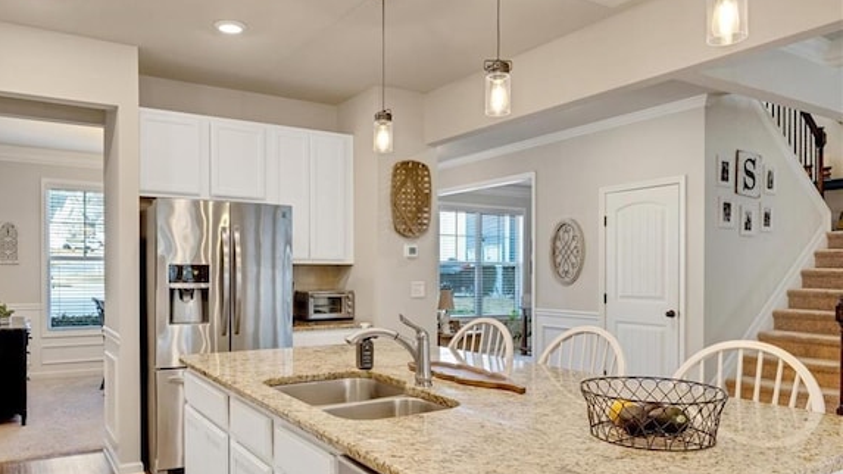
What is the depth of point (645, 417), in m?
1.44
